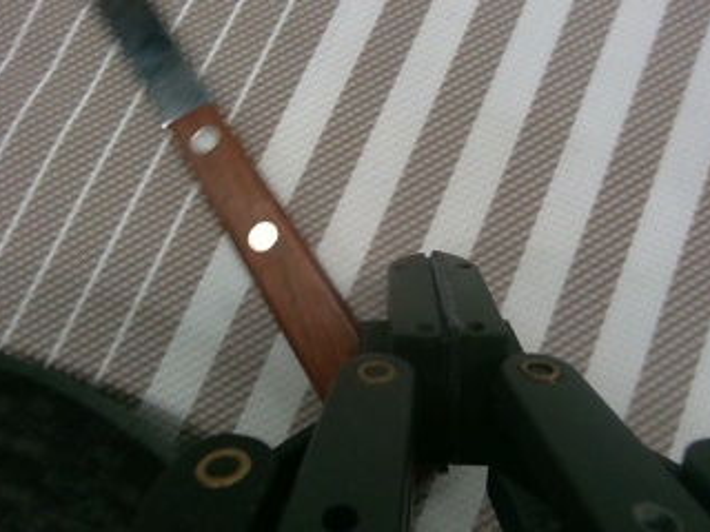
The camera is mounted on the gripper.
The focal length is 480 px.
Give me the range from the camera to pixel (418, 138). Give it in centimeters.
11.7
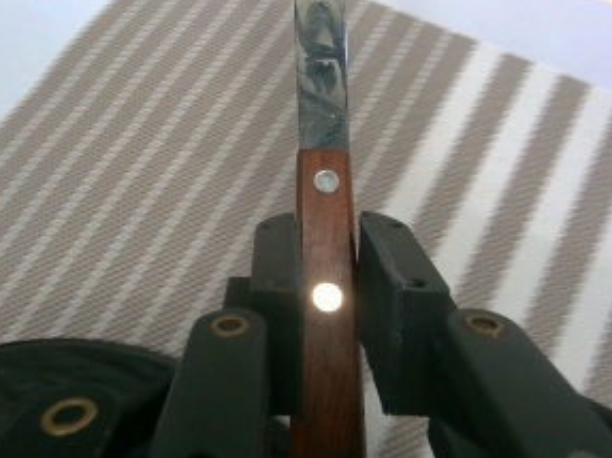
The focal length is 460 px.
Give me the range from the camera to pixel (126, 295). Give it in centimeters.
15.6
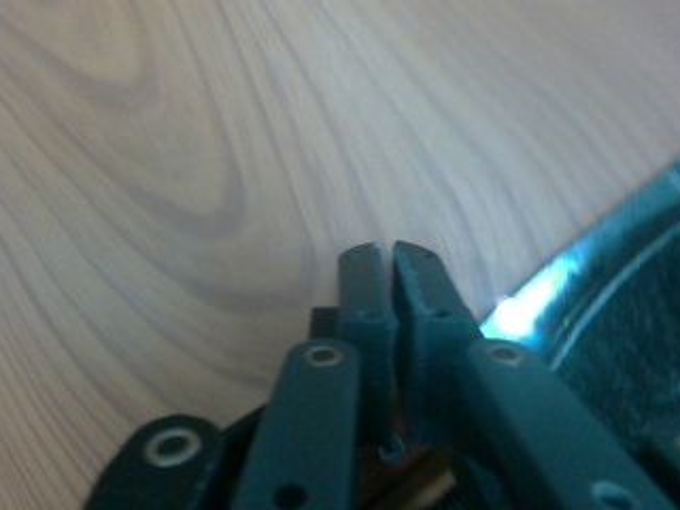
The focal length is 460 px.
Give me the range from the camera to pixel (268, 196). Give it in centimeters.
12.3
